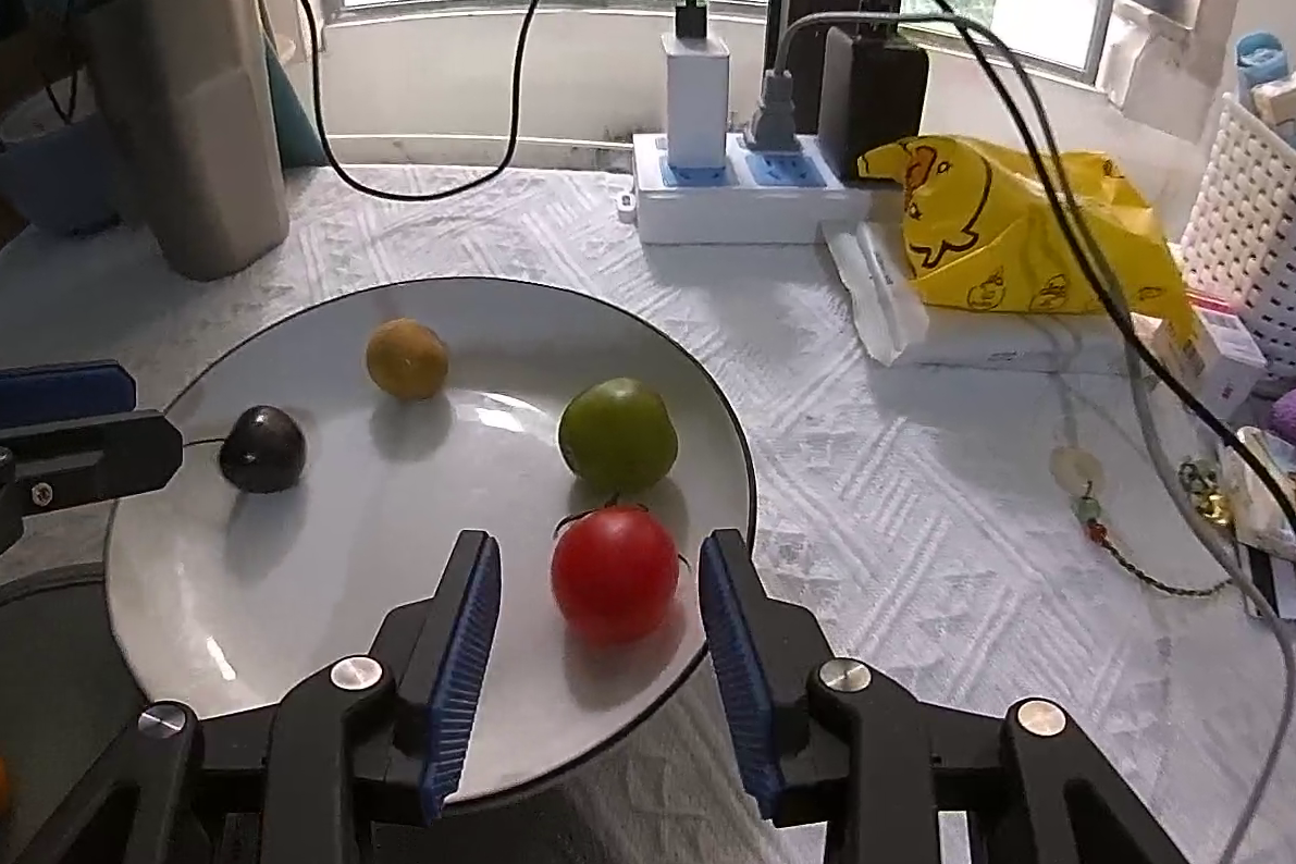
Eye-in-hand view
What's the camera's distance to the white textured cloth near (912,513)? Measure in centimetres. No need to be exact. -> About 19 centimetres
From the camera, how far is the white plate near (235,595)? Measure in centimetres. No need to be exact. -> About 16 centimetres
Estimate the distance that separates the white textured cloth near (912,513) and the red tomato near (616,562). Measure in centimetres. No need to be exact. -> About 10 centimetres
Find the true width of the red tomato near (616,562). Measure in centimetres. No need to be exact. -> About 3 centimetres
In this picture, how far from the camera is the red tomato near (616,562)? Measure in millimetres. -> About 143 millimetres
